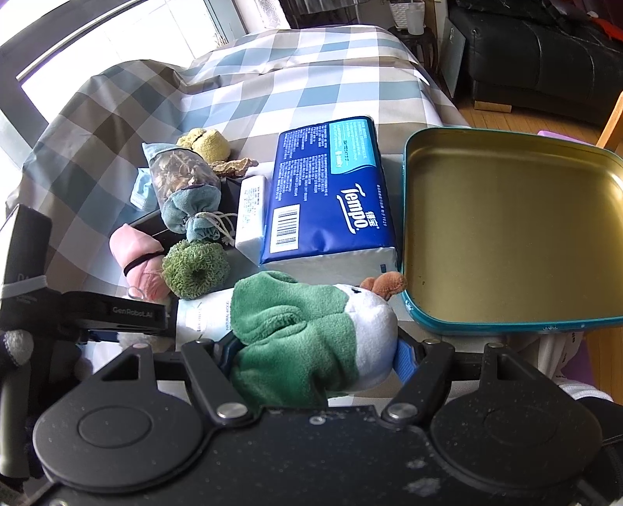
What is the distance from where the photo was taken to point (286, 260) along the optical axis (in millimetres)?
194

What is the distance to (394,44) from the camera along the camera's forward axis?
47.3cm

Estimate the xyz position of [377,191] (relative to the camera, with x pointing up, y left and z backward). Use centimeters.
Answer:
(4.6, -4.1, -20.0)

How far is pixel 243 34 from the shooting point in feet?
3.418

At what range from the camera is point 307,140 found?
24.8 centimetres

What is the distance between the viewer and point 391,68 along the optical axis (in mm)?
400

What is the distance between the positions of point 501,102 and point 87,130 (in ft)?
3.817

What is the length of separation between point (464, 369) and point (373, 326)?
0.116 ft

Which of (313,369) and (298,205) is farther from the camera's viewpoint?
(298,205)

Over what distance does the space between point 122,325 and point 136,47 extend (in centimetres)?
322.5

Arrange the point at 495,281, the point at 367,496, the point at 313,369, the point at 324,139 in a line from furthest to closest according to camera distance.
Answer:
the point at 324,139
the point at 495,281
the point at 313,369
the point at 367,496

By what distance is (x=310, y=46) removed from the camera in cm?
52.9

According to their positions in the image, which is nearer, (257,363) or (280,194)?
(257,363)

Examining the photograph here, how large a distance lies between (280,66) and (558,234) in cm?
54.5

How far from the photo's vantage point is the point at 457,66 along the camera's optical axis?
29.23 inches

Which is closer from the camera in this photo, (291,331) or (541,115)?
(291,331)

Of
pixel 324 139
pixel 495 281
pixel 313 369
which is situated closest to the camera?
pixel 313 369

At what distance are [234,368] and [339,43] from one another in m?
0.655

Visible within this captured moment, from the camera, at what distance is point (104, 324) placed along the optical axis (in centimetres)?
14.0

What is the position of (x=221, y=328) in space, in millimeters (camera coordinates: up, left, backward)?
(-55, 74, -209)

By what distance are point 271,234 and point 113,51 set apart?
11.212 feet

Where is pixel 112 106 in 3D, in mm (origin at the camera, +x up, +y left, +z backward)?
(252, 348, -350)

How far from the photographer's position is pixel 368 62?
0.410 m
